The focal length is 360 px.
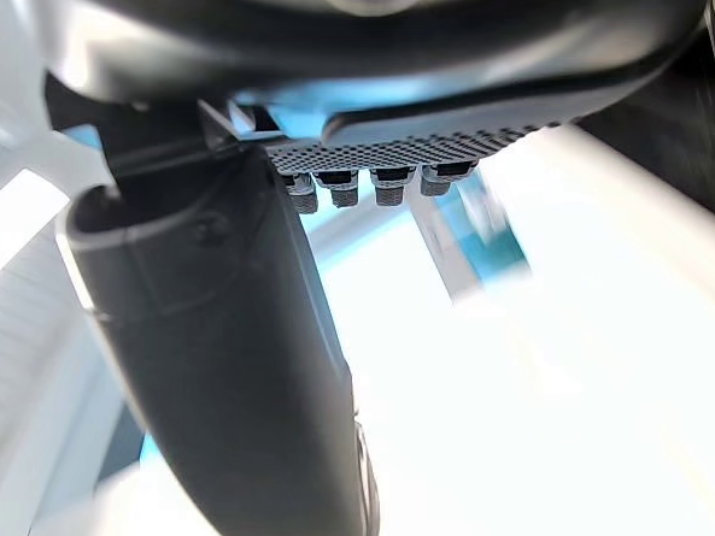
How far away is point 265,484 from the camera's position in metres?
0.065

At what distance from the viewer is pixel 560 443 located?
0.684 meters

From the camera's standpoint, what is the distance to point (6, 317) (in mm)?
1789

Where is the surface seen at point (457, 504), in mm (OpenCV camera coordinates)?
(200, 474, 723)

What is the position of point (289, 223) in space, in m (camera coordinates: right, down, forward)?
(-0.011, -0.007, 0.059)

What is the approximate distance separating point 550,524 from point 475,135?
2.604ft

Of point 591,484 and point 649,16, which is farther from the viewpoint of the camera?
point 591,484

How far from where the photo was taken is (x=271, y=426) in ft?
0.200

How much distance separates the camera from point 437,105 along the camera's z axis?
50 mm

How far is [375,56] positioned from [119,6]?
2.8cm

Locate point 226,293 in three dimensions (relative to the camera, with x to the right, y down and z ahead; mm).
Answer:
(-19, 4, 52)

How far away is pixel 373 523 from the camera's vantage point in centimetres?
8.9

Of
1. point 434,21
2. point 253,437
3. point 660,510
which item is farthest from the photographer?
point 660,510

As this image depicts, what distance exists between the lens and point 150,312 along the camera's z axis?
50mm

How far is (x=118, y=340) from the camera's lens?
0.051 metres

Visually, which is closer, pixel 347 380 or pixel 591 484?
pixel 347 380

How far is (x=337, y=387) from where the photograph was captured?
69 mm

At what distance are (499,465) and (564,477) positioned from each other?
0.116m

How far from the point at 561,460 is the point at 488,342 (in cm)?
28.9

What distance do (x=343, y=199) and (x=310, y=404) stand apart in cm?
8.1

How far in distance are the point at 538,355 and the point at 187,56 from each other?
90.0cm

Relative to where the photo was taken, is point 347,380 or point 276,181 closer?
point 276,181

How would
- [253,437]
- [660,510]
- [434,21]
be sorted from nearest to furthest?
[434,21]
[253,437]
[660,510]
